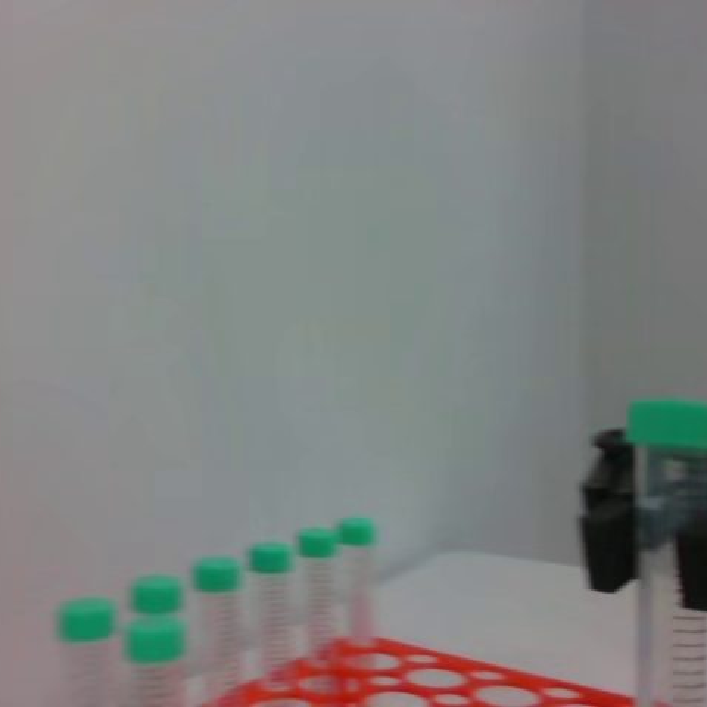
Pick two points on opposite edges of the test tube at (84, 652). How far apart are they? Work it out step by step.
Real size ~ 1.7 cm
Endpoints: (62, 652), (111, 652)
Size in the image = 111 - 62 = 49 px
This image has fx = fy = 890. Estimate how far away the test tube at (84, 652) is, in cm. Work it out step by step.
Distance = focal length * real size / size in the image = 890 * 1.7 / 49 = 30.9 cm
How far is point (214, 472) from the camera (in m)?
0.571
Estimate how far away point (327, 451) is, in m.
0.675
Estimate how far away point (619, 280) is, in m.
1.108
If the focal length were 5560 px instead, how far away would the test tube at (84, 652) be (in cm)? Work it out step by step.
Distance = focal length * real size / size in the image = 5560 * 1.7 / 49 = 192.9 cm
